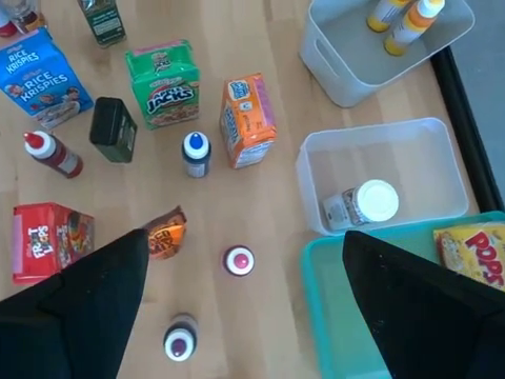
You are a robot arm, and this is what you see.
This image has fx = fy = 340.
(1) In 'from the camera, the white-lidded jar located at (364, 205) is on the ___ of the red sauce bottle located at (44, 146)', which option is incorrect, left or right?
Solution: left
(2) If the gripper must avoid moving toward the red sauce bottle located at (44, 146), should it shift left or right in the camera image?
Solution: right
(3) Would rotating the camera to the right push the white-lidded jar further from the centre of view?
Solution: no
(4) A card covers exactly one half of the image, right or left. Which half must it be if the part of the teal tray located at (348, 354) is hidden?
Solution: right
(5) Treating the picture as a map oriented with south at the top, which is further south: the red sauce bottle located at (44, 146) or the white-lidded jar?
Solution: the red sauce bottle
